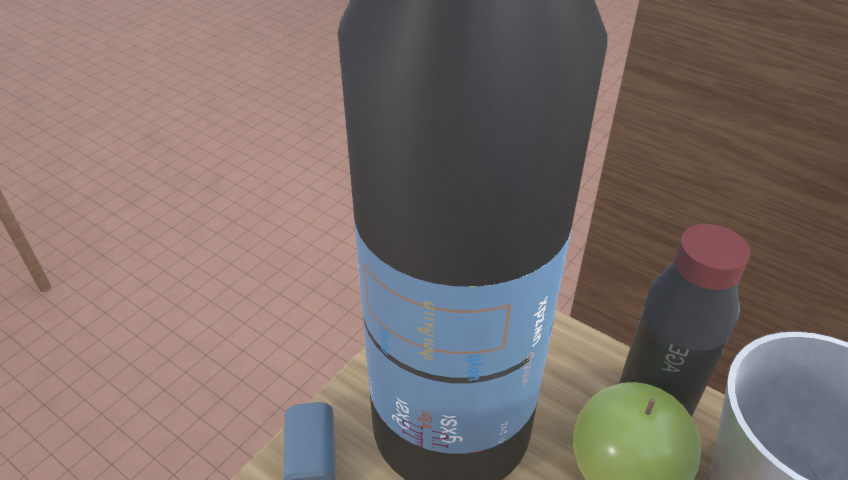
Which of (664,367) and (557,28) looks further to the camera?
(664,367)

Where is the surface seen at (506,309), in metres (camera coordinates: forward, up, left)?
(0.264, -0.026, -0.031)

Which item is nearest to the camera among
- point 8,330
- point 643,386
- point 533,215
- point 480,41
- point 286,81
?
point 480,41

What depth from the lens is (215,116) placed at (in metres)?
2.29

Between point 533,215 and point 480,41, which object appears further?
point 533,215

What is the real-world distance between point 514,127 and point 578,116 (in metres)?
0.03

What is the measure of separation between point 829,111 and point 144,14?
2810 millimetres

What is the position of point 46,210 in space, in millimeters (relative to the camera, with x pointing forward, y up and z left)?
(1945, 82, 1050)

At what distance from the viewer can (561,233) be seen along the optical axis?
0.842 feet

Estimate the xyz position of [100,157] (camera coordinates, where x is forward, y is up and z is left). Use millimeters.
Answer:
(2125, 251, 983)

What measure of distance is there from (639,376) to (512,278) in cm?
15.2

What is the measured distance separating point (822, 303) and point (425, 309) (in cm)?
56.2

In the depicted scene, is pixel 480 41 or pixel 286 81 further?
pixel 286 81

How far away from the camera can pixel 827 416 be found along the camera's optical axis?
0.35 meters

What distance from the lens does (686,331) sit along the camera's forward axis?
12.90 inches

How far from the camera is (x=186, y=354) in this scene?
62.29 inches

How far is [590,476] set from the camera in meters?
0.34

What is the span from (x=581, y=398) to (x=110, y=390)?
1.37 meters

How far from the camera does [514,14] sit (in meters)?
0.19

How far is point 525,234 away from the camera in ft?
0.79

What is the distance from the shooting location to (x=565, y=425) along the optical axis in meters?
0.39

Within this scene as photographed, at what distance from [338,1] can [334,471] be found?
281.8 centimetres

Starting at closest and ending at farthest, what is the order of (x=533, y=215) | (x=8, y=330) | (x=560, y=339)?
1. (x=533, y=215)
2. (x=560, y=339)
3. (x=8, y=330)
